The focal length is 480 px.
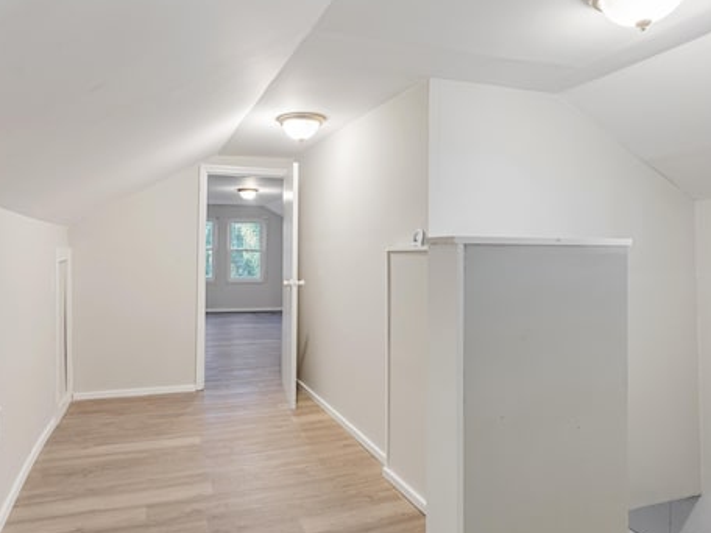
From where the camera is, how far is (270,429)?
324 centimetres

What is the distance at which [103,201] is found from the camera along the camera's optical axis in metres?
3.47

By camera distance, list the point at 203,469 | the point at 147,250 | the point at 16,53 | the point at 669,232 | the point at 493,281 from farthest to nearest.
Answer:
the point at 147,250, the point at 669,232, the point at 203,469, the point at 493,281, the point at 16,53

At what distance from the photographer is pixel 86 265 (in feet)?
12.1

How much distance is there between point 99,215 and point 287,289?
167cm

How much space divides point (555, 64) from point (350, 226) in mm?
1534

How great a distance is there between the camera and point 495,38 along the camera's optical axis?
2043mm

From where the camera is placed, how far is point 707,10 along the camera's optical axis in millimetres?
1912

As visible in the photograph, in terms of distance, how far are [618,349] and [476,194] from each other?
1199 millimetres

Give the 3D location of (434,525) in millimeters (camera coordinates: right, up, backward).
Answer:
(223, -757, -1405)

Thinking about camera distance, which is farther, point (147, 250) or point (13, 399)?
point (147, 250)

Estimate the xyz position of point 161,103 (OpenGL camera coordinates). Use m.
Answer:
(-0.75, 0.63, -1.77)

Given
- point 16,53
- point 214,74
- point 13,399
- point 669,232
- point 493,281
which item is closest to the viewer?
point 16,53

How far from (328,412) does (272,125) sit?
2167 mm

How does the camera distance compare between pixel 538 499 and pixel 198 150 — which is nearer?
pixel 538 499

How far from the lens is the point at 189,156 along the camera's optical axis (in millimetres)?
3396

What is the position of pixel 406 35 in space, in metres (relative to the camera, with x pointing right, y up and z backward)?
(0.19, 0.93, -1.96)

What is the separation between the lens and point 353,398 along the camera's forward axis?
3293 mm

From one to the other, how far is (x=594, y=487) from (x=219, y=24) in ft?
5.73

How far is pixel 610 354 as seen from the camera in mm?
1512

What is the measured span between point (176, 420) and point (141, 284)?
48.4 inches

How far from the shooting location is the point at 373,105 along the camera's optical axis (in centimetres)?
287

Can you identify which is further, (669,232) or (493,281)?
(669,232)
